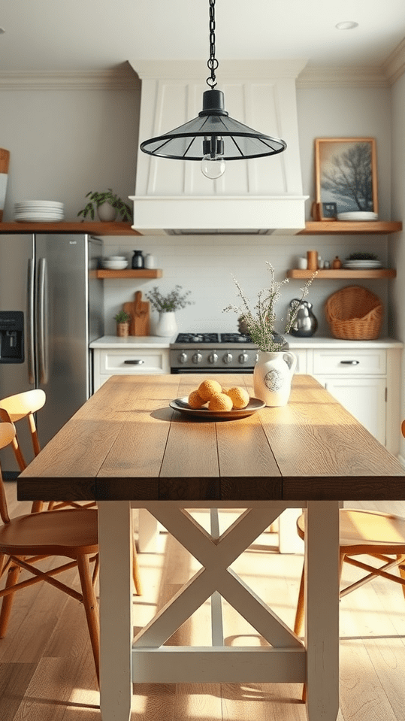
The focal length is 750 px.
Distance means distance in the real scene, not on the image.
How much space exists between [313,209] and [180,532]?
400 cm

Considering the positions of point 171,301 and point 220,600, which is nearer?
point 220,600

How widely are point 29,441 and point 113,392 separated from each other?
6.45ft

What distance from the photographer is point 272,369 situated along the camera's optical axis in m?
2.88

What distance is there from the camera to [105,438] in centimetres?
237

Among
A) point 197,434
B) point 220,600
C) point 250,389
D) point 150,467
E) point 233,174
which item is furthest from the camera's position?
point 233,174

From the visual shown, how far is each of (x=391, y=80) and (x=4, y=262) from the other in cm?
311

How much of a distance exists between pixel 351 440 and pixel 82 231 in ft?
11.8

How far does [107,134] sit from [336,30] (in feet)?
6.30

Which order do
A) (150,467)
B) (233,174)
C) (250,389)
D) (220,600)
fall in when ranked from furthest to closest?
1. (233,174)
2. (250,389)
3. (220,600)
4. (150,467)

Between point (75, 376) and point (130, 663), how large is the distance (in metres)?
3.18

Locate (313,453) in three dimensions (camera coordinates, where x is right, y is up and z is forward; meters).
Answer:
(0.32, -0.27, 2.14)

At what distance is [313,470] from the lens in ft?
6.37

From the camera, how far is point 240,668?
218cm

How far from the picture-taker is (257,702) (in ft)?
7.78

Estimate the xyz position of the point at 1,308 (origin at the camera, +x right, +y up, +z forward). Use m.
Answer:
(-1.38, 0.36, 5.11)

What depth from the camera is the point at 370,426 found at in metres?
5.23

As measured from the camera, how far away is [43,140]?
5777mm

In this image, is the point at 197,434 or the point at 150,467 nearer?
the point at 150,467

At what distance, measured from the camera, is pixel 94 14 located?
14.6 feet

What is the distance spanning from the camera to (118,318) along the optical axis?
5.68 meters

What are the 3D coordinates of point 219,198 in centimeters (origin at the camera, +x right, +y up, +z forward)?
(12, 112, 514)

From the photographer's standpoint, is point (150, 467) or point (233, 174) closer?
point (150, 467)
